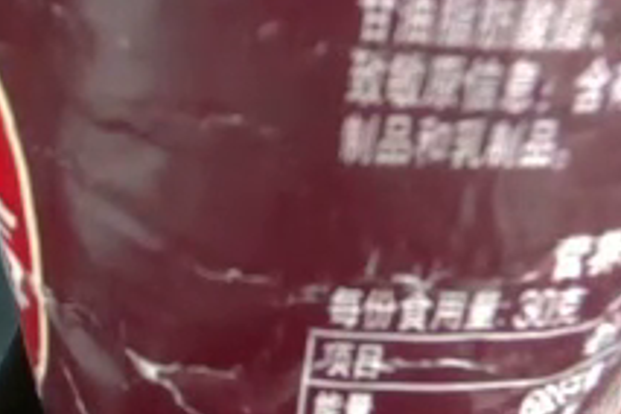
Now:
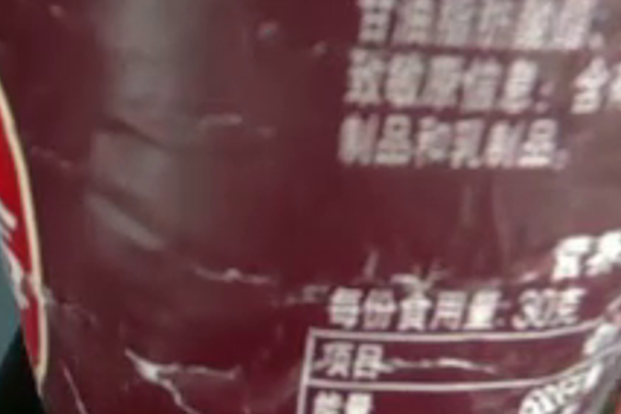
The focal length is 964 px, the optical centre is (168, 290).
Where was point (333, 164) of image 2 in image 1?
on the gripper
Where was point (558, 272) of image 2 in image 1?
on the gripper
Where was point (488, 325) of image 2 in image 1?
on the gripper
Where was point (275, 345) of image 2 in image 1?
on the gripper
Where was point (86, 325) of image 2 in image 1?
on the gripper
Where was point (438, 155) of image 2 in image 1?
on the gripper
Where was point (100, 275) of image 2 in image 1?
on the gripper
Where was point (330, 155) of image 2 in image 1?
on the gripper
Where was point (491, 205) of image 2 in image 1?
on the gripper
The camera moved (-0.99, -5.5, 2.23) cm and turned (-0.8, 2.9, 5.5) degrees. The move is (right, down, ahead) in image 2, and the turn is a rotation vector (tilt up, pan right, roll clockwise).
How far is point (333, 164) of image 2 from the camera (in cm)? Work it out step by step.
Match in image 1: it moves with the camera, so can't triangulate
Depth ≈ 4.5 cm
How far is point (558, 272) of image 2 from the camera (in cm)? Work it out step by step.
Match in image 1: it moves with the camera, so can't triangulate
Depth ≈ 4.9 cm
